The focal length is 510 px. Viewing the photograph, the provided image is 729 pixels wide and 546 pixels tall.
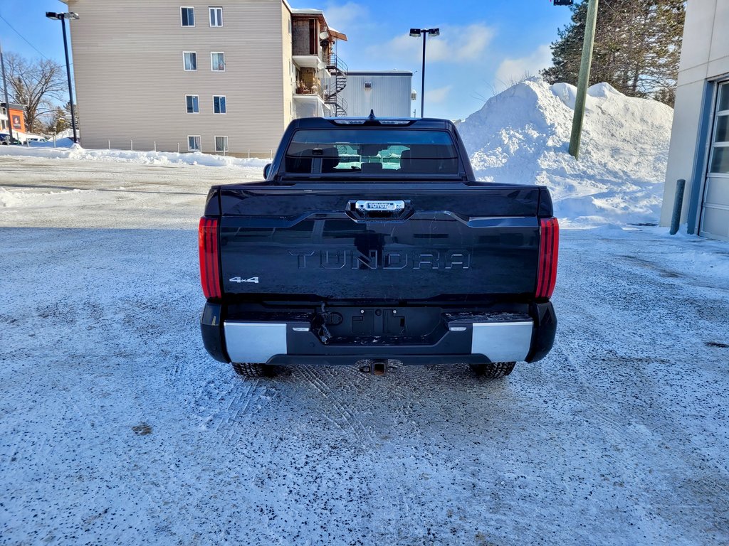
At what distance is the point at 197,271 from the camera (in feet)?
22.7

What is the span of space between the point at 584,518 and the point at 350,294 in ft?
5.17

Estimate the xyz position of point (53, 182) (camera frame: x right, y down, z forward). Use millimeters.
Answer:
(-10349, -3016, 17031)

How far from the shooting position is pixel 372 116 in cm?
446

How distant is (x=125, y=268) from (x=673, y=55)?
38331 millimetres

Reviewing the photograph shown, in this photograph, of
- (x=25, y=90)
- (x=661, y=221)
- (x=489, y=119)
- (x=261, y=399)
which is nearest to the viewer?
(x=261, y=399)

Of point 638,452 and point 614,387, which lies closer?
point 638,452

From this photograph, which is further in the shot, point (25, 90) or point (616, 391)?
point (25, 90)

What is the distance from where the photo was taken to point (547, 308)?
295 centimetres

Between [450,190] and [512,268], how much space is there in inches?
21.8

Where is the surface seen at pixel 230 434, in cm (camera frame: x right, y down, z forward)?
(-79, 95, 303)

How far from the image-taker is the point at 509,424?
3174 millimetres

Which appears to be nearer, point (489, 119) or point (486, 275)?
point (486, 275)

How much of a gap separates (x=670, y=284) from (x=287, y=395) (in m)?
5.58

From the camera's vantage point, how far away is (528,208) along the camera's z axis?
111 inches

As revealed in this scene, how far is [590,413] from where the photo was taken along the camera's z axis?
3324mm

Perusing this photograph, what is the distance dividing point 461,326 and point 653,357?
2349 mm

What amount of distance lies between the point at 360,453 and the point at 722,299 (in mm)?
5218

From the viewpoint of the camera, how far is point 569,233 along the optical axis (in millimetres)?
11203

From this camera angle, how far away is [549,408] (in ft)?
11.1

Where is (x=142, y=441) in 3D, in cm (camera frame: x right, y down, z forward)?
(-127, 96, 292)

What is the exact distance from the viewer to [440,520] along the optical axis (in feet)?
7.65

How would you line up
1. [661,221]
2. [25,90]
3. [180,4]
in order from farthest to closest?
[25,90] → [180,4] → [661,221]
